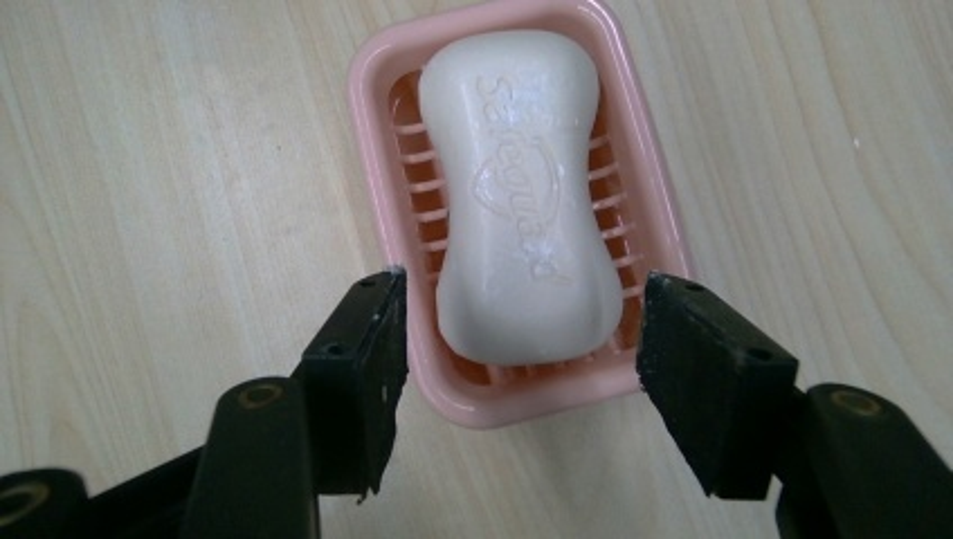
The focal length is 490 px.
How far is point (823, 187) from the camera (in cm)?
17.2
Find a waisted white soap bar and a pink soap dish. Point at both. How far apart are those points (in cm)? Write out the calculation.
Waisted white soap bar: at (527, 286), depth ≈ 12.2 cm
Pink soap dish: at (484, 396), depth ≈ 13.7 cm
Offset across the image ≈ 3.3 cm
Depth offset = 13.7 − 12.2 = 1.5 cm
Straight-line distance = √(offset across the image² + depth offset²) = √(3.3² + 1.5²) = 3.6 cm
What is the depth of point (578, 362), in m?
0.145
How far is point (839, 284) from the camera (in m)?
0.170
